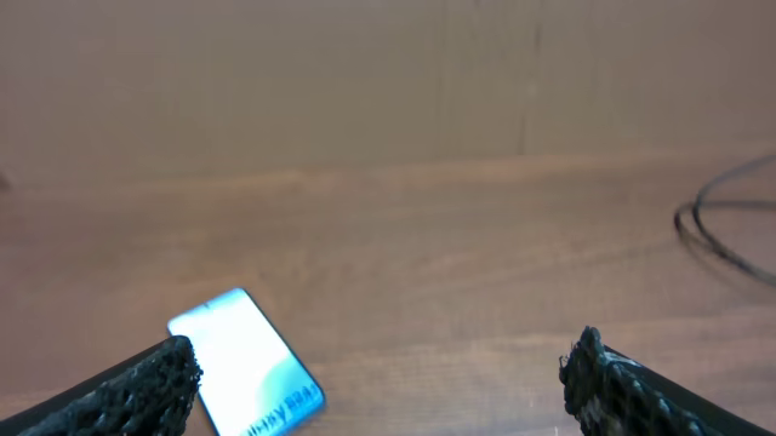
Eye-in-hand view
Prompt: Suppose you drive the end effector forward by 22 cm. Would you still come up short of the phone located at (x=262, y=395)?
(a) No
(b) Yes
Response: a

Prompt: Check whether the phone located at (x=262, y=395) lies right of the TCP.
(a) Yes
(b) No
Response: b

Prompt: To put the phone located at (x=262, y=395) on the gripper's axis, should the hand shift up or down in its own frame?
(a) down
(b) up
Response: a

